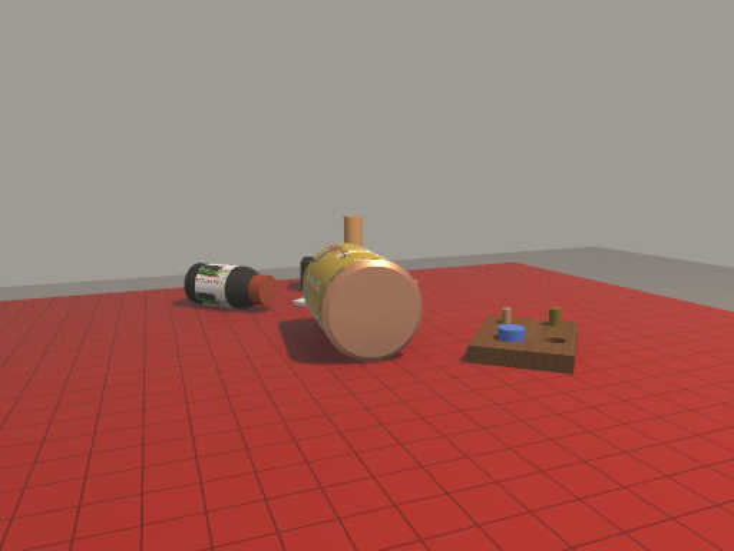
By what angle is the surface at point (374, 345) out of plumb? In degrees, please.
0 deg
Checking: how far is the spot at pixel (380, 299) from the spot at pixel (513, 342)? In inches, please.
4.0 in
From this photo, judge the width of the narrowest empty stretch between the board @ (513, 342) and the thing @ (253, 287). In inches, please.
8.5 in
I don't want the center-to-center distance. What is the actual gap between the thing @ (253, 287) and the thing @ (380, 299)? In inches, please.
2.8 in
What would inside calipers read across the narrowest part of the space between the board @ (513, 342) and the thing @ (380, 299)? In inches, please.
1.5 in
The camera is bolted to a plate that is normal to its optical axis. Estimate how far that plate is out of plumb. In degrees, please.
10 deg
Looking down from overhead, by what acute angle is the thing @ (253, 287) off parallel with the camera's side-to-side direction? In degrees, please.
28 deg
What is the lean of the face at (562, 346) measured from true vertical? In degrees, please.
85 deg
